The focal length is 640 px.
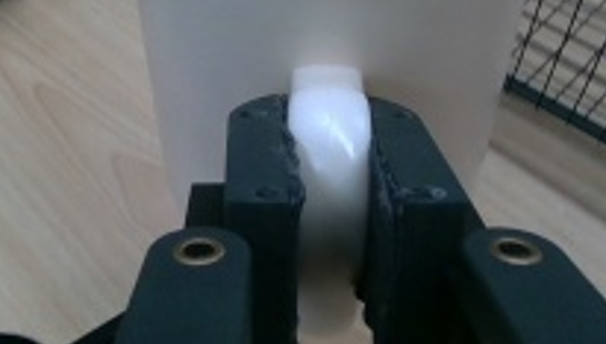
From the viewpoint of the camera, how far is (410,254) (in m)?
0.075

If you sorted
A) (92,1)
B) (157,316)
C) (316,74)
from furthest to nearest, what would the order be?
(92,1)
(316,74)
(157,316)

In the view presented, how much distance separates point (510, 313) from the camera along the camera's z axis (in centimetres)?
6.2

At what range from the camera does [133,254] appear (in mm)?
228

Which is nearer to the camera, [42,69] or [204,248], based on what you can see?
[204,248]

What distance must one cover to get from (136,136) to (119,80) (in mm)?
35

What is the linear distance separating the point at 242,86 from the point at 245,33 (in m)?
0.012

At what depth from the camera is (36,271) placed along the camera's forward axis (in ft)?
0.738

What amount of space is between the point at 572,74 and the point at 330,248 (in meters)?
0.219

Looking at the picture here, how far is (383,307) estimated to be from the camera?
80 mm

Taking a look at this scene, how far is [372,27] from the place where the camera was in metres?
0.093

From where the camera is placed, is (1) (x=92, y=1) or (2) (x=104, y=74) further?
(1) (x=92, y=1)

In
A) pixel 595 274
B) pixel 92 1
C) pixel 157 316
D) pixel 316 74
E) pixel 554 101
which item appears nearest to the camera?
pixel 157 316

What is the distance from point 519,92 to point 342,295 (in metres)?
0.192

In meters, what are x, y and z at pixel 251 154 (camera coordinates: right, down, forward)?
(-0.007, -0.002, 0.081)

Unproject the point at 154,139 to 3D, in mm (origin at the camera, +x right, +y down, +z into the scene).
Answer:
(-61, -13, 258)

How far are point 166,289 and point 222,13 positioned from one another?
0.159 feet

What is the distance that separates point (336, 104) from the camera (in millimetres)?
88

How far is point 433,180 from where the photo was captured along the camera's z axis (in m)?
0.075

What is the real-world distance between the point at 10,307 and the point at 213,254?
18.0cm

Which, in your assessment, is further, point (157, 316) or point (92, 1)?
point (92, 1)

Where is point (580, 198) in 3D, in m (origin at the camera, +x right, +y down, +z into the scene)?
(0.099, 0.009, 0.236)

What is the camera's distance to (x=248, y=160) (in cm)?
8.0
